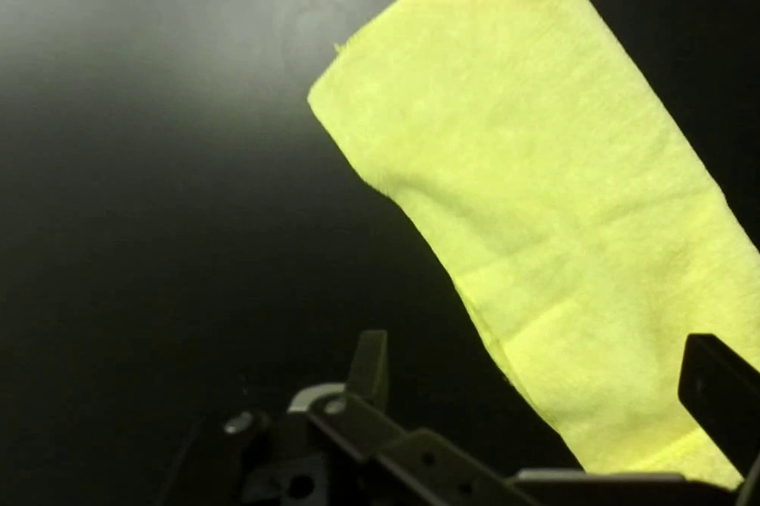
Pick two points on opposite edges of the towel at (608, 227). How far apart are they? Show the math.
Actual span ≈ 15.8 cm
Endpoints: (477, 328), (699, 159)
Apparent span = √((699 - 477)² + (328 - 159)²) = 279 px
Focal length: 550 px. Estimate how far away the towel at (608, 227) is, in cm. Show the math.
Depth = focal length × actual span / apparent span = 550 × 15.8 / 279 = 31.1 cm
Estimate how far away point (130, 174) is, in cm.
40.4
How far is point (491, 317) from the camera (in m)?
0.339
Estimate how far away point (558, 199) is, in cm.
31.9
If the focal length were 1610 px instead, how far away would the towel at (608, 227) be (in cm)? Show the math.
Depth = focal length × actual span / apparent span = 1610 × 15.8 / 279 = 91.2 cm
